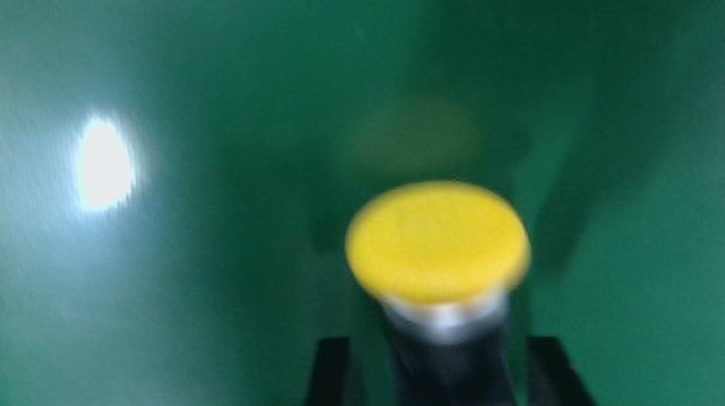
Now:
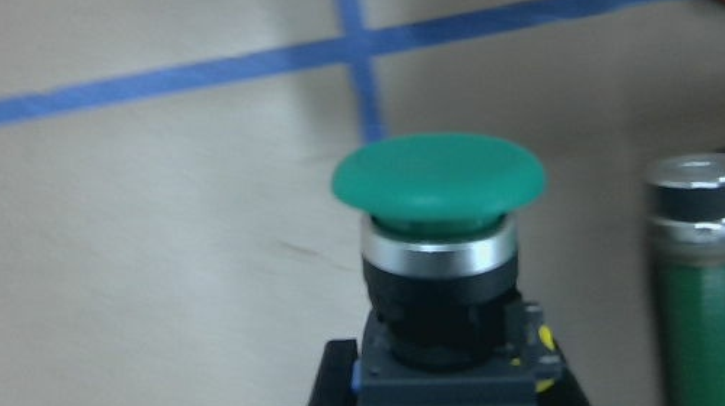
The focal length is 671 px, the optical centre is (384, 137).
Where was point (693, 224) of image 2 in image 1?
out of view
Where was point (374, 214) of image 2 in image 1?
moved
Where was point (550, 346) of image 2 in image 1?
on the gripper
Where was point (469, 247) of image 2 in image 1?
moved
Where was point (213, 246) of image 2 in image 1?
out of view
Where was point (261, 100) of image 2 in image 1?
out of view
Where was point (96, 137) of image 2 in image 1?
out of view
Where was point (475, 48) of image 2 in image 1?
out of view
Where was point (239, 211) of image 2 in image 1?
out of view
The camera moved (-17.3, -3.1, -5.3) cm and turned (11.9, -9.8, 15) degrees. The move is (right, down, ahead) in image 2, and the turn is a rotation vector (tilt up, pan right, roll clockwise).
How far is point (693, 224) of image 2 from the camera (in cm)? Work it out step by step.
In image 1: out of view, so can't triangulate
Depth by eye ≈ 19.5 cm
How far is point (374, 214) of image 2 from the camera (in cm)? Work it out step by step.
In image 1: it moved, so can't triangulate
Depth by eye ≈ 13.2 cm
